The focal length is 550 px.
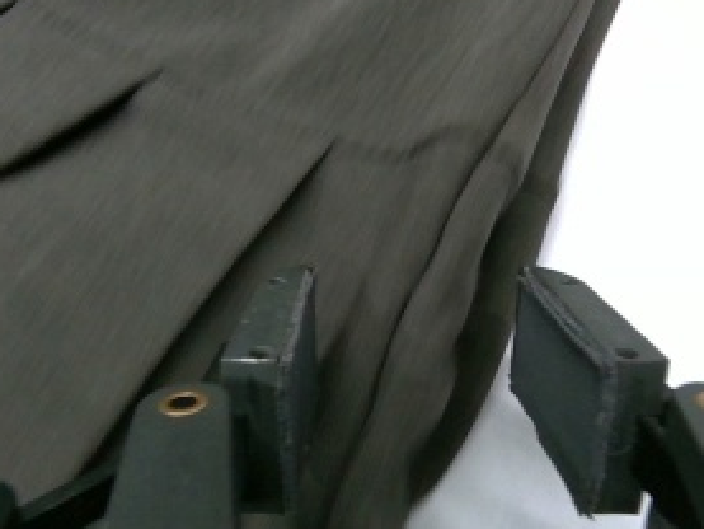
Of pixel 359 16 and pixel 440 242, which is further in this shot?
pixel 359 16

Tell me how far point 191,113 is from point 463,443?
5.21 inches

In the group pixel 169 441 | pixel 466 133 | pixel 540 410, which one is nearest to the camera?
pixel 169 441

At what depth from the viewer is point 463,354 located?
12.7 centimetres

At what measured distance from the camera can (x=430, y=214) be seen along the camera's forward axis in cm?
15.0

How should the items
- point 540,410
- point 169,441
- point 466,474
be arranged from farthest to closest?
point 466,474 → point 540,410 → point 169,441

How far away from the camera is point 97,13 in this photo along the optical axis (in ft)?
0.680

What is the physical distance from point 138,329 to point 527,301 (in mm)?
95

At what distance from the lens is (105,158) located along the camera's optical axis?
17.7cm

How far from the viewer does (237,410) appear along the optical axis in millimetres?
72

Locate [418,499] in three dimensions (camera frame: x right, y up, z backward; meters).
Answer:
(0.013, -0.047, -0.108)

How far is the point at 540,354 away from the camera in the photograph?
0.283ft

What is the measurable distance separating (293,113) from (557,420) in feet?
0.422

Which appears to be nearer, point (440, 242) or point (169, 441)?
point (169, 441)

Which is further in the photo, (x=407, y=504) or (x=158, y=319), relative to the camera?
(x=158, y=319)

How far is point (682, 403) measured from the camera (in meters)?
0.064

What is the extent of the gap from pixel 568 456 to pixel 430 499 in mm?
39

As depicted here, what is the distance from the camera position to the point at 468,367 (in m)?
0.124

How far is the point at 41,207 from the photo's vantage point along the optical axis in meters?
0.169

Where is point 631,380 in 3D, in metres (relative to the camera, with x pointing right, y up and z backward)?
(0.035, -0.015, -0.068)

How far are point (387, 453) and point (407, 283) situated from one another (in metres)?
0.044

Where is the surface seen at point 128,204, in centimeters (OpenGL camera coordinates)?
(-6.6, 1.8, -16.6)
